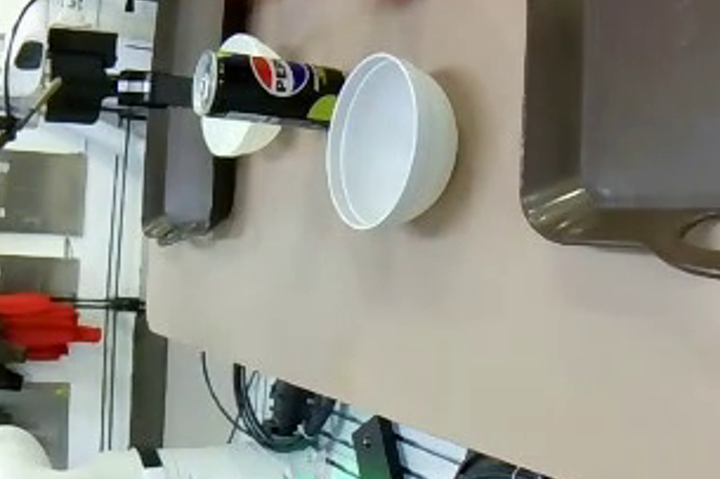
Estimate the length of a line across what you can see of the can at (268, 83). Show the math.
True size ~ 4.9 cm
Opposite edges: (264, 120), (271, 57)
Size in the image = sqrt((271 - 264)**2 + (120 - 57)**2) = 63 px
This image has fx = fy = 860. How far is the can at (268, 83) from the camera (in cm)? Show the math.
Distance from the camera = focal length * true size / size in the image = 860 * 4.9 / 63 = 66.9 cm
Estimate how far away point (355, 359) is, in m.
0.642
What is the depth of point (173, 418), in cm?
422.8
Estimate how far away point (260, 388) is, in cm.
110.2
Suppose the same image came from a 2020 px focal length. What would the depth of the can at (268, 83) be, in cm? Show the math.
Distance from the camera = focal length * true size / size in the image = 2020 * 4.9 / 63 = 157.1 cm
